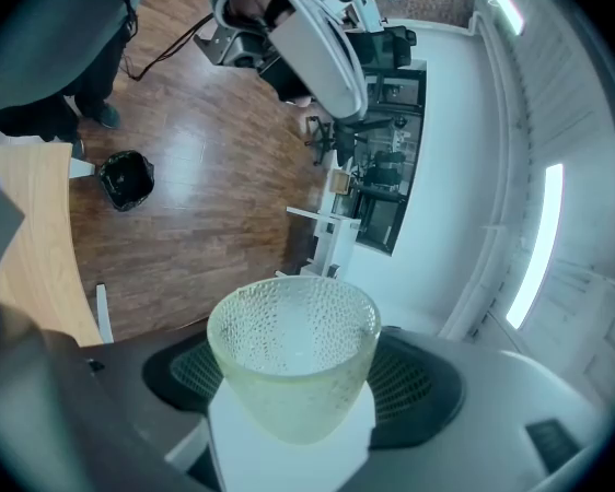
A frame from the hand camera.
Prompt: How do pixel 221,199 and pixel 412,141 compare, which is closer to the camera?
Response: Pixel 221,199

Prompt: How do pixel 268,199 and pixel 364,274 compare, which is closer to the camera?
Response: Pixel 268,199

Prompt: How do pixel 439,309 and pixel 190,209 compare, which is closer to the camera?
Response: Pixel 190,209

